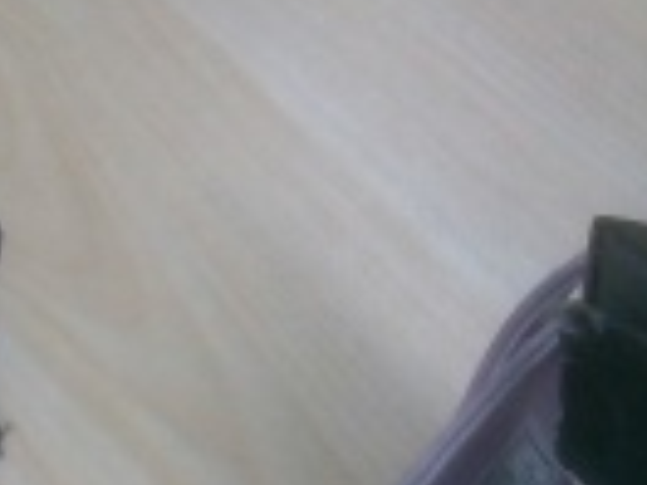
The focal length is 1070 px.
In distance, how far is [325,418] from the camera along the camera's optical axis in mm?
171

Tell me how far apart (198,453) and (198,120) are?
0.213ft

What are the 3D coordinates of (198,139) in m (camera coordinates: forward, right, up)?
(0.199, -0.024, 0.019)

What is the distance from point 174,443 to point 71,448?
1.7 cm

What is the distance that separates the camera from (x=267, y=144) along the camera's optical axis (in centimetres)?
19.7

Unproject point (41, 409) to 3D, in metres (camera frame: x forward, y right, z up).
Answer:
(0.177, -0.048, -0.028)

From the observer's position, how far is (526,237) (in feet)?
0.599

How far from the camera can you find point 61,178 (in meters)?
0.198

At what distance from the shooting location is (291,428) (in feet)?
0.560

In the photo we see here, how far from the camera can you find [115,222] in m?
0.192

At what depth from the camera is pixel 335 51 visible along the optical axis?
0.205 meters

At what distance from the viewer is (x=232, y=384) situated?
6.90 inches

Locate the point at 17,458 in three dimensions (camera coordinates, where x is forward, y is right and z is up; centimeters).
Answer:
(17.2, -5.1, -3.6)

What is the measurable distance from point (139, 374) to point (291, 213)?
0.039m

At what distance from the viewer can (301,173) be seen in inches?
7.61

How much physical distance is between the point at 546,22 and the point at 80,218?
9.3 cm
